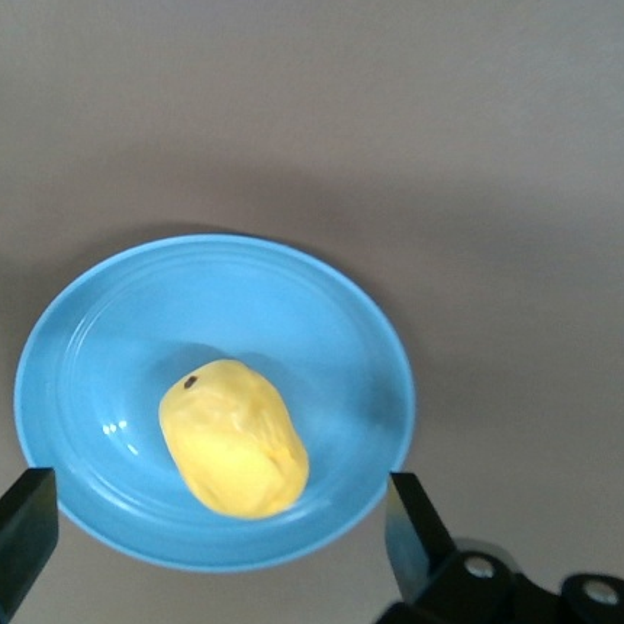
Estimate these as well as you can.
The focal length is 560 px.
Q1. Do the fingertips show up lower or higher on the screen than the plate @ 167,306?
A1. lower

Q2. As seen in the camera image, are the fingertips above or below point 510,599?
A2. above

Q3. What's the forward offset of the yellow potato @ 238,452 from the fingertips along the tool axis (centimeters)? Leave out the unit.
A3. 8.9

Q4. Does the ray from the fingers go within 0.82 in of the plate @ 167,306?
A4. no

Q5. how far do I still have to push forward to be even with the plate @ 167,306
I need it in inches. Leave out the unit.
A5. 4.7

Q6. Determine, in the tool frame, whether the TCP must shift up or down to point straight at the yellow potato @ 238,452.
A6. down

